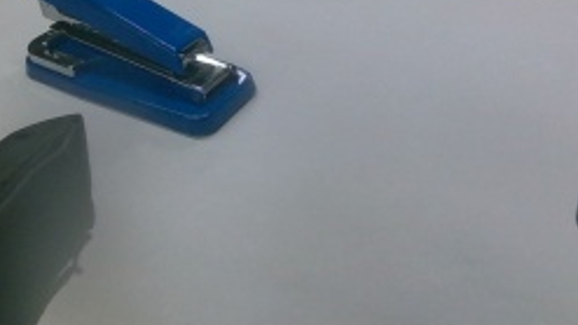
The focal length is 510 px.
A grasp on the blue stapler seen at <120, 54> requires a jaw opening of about 5.6 centimeters.
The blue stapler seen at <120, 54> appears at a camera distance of 26.1 centimeters.
